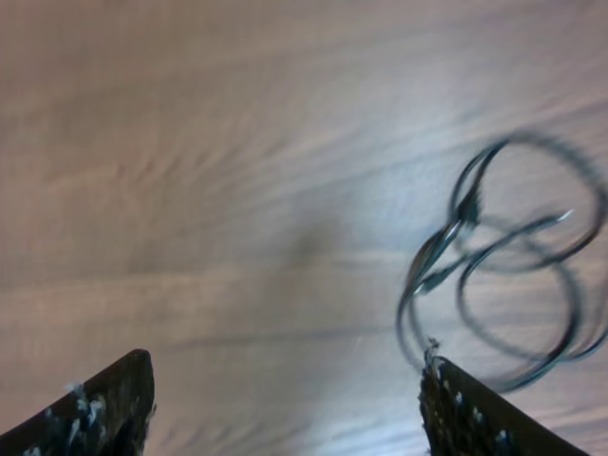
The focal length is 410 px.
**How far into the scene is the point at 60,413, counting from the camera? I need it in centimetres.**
Around 6.3 centimetres.

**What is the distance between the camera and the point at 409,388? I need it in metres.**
Around 0.398 metres.

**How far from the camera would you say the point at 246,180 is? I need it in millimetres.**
Around 420 millimetres.

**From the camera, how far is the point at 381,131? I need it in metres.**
Around 0.404 metres.

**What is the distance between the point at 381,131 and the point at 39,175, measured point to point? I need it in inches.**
Around 14.7 inches.

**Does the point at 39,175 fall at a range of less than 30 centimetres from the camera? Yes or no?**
No.

